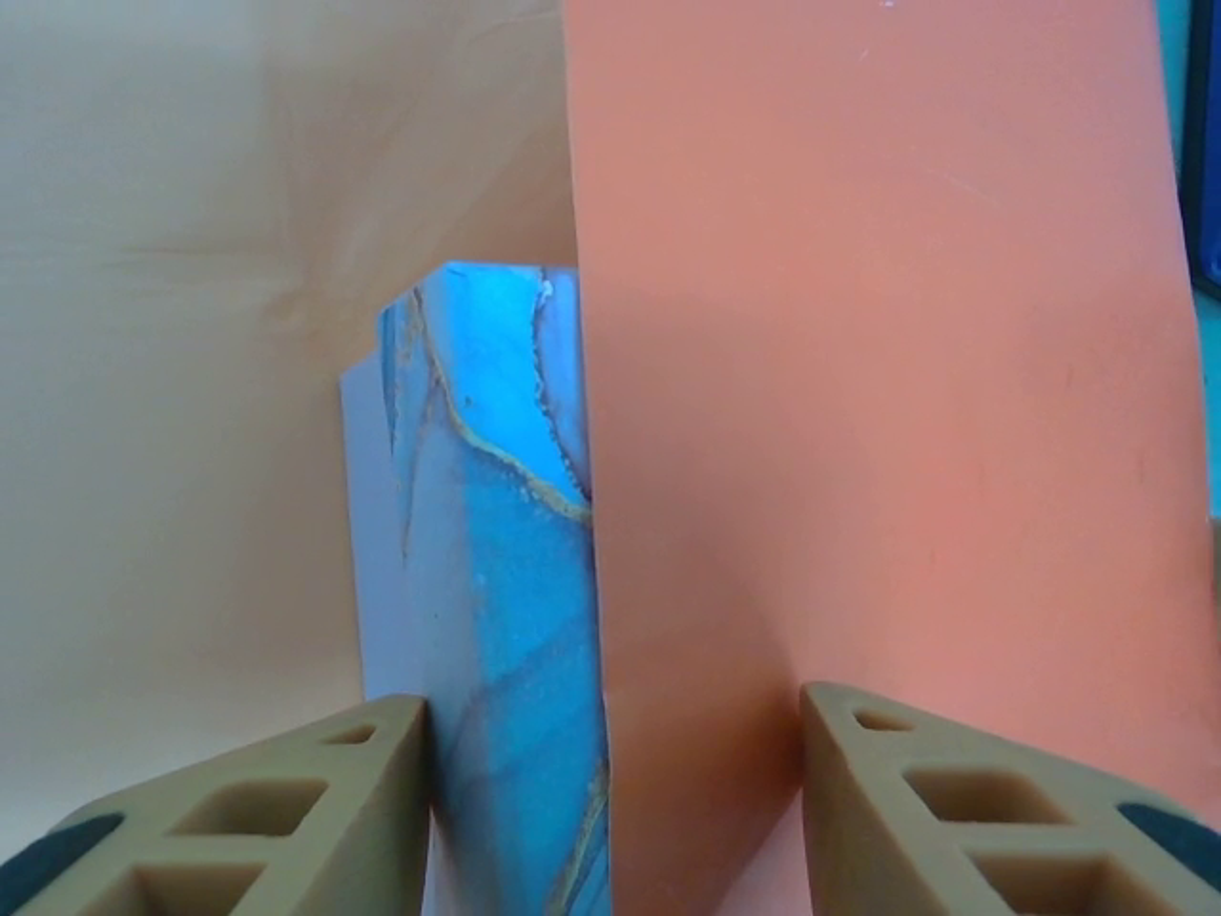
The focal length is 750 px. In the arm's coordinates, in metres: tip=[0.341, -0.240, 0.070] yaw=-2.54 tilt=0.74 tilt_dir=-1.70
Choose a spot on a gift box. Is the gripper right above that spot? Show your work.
Gift box: pixel (487, 630)
Going straight down, the gripper lands at: (609, 724)
Offset right in the picture ≈ -0.023 m
Offset up in the picture ≈ 0.016 m
Picture right, in the arm's axes = (cos(yaw), sin(yaw)) = (cos(-2.54), sin(-2.54)) = (-0.824, -0.566)
Picture up, in the arm's axes = (-sin(yaw), cos(yaw)) = (0.566, -0.824)
Move = offset right × picture right + offset up × picture up = -0.023 × (-0.824, -0.566) + 0.016 × (0.566, -0.824) = (0.028, 0.000) m
Goal = tip + move = (0.341, -0.240) + (0.028, 0.000) = (0.369, -0.240) m
Length of the move = √(0.028² + 0.000²) = 0.028 m
Lined up (within 0.02 m)? 0.028 ≥ 0.02, so no
